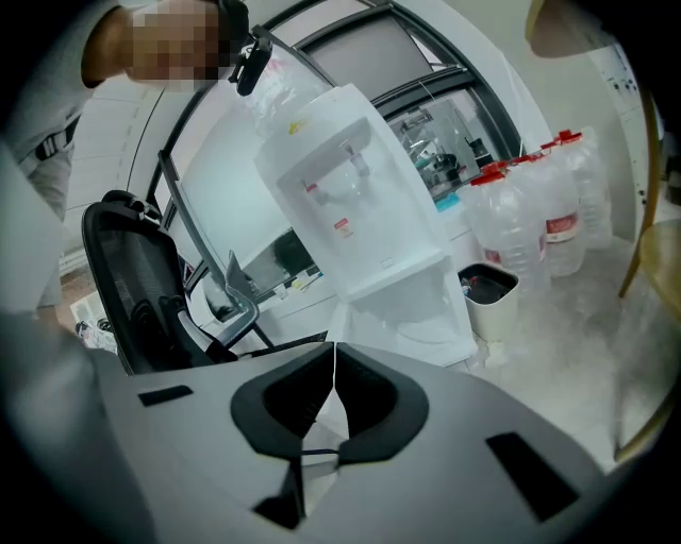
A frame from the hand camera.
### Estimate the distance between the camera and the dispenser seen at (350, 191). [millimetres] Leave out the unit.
343

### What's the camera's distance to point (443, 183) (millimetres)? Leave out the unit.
968

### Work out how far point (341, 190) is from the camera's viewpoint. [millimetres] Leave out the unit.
346

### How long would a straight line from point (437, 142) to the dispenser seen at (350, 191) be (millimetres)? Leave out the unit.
1097

